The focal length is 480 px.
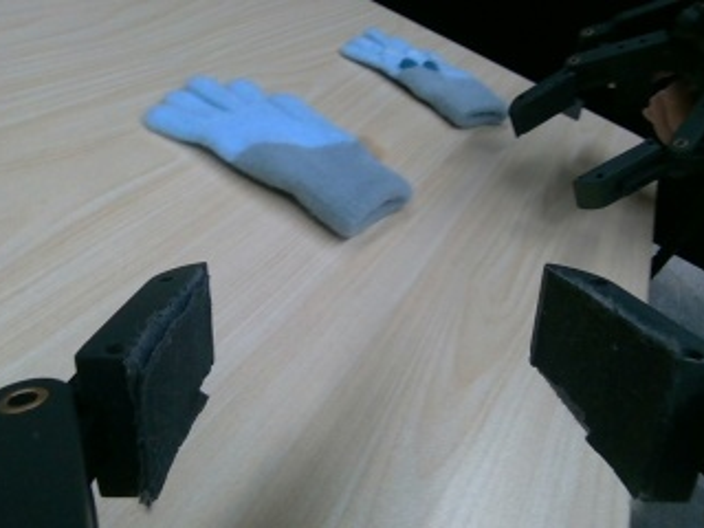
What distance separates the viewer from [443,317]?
20.3cm

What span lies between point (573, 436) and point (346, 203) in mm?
127

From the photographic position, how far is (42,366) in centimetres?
13.9

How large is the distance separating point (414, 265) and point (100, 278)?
13.0 cm

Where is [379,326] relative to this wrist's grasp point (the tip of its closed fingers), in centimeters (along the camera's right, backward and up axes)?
(0.6, -7.4, -1.7)

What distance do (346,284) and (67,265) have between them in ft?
0.344

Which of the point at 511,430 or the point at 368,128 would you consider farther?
the point at 368,128

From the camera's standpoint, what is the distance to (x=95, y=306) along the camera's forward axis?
157 millimetres

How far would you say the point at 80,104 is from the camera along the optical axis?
9.01 inches

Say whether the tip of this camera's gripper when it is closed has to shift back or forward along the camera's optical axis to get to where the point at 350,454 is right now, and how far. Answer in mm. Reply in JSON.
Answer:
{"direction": "forward", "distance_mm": 36}

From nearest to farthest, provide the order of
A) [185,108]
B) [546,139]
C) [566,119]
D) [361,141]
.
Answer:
[185,108], [361,141], [546,139], [566,119]

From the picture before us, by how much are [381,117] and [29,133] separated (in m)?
0.196

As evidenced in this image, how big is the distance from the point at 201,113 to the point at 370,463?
18.6cm

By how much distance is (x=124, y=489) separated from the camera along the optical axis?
0.067 metres

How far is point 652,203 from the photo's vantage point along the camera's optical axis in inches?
13.30

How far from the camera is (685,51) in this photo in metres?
0.255

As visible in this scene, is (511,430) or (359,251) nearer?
(511,430)

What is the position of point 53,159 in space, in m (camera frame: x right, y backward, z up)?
(-0.128, -0.198, 0.045)

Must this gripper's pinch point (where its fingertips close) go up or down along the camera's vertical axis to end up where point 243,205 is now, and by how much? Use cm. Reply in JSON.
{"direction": "up", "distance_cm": 3.4}

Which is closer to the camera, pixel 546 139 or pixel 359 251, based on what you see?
pixel 359 251

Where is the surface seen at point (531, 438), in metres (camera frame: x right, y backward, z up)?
(0.064, -0.174, -0.063)

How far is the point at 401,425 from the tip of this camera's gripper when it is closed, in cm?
6.8

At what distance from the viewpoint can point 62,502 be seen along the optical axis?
4.5cm

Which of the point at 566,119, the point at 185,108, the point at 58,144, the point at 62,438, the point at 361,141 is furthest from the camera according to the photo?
the point at 566,119

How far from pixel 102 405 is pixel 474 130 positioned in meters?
0.317

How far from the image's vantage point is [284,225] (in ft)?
0.698

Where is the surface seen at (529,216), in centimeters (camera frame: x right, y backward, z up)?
(10.1, -27.8, 2.7)
